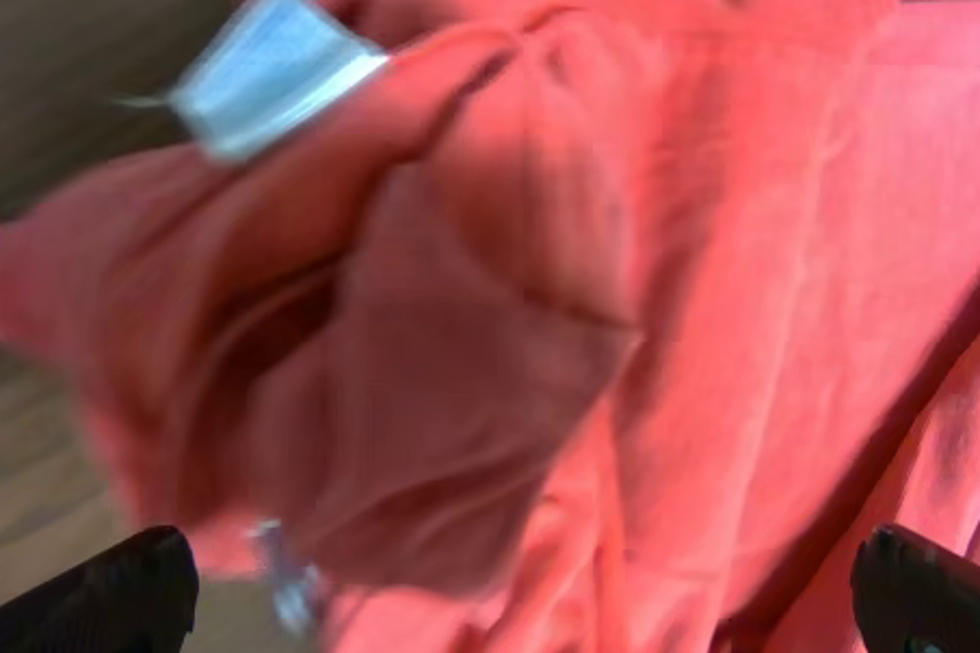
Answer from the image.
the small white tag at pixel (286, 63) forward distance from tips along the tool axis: 6.3 cm.
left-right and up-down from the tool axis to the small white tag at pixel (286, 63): Left by 4.3 cm / up by 5.8 cm.
